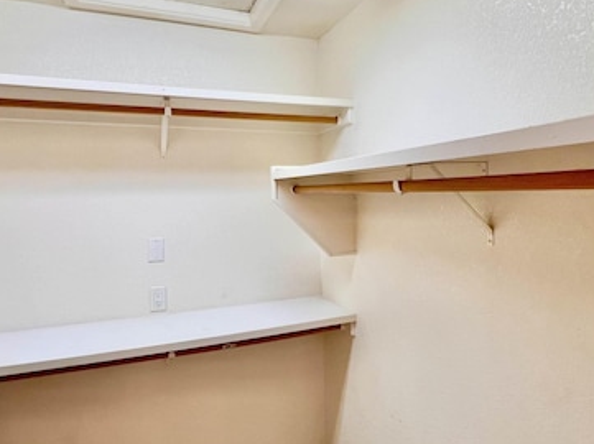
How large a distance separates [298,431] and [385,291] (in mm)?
1021

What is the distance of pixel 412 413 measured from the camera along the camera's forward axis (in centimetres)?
155

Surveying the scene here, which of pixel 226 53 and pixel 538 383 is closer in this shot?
pixel 538 383

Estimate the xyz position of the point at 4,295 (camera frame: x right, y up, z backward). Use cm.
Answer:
(-118, -29, -177)

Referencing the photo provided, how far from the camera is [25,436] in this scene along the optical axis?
5.97 feet

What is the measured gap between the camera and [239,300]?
83.9 inches

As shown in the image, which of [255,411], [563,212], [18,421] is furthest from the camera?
[255,411]

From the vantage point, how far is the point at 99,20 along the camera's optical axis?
182 centimetres

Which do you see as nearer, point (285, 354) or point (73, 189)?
point (73, 189)

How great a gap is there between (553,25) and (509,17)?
0.15 meters

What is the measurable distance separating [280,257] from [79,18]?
1380 mm

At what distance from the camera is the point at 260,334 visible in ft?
5.83

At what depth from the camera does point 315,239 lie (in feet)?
6.18

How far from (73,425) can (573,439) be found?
73.4 inches

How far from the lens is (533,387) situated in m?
1.06

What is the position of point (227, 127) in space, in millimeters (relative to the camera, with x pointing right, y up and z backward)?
(-325, 452, -2036)

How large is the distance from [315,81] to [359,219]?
794 mm

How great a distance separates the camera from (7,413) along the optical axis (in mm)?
1793

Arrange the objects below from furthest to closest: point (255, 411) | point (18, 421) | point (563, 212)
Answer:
point (255, 411)
point (18, 421)
point (563, 212)

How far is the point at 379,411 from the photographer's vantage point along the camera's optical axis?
1.78m

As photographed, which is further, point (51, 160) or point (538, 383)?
point (51, 160)

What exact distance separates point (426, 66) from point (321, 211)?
0.74m

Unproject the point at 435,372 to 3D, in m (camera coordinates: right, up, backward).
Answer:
(0.46, -0.50, -1.42)
